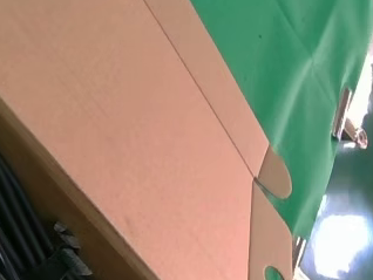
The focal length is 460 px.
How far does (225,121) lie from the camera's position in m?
0.363

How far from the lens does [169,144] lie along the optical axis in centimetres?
27.9

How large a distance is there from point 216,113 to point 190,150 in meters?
0.061

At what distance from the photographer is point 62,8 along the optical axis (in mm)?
230

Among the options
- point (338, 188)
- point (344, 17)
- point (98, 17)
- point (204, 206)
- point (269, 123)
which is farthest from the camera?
point (338, 188)

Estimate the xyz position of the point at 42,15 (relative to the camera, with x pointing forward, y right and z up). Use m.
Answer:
(0.215, -0.068, 0.059)

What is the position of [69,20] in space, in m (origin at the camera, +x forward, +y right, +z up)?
(0.232, -0.059, 0.060)

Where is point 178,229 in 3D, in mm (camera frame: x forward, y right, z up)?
(254, -4, -50)

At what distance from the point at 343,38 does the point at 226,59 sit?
0.858 ft

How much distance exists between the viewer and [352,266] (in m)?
2.699

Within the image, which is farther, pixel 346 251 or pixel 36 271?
pixel 346 251

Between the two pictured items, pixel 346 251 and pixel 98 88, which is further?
pixel 346 251

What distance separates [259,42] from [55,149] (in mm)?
301

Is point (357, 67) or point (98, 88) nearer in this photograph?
point (98, 88)

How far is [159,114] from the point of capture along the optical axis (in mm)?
281

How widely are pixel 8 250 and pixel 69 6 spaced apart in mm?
129

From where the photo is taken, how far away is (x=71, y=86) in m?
0.215

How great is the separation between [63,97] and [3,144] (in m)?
0.038

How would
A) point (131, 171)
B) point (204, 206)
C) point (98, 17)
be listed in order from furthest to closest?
point (204, 206) → point (98, 17) → point (131, 171)

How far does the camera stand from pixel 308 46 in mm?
525

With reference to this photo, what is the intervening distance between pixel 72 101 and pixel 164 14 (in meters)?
0.135

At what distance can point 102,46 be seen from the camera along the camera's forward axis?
0.251 m

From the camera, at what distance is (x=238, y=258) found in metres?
0.308
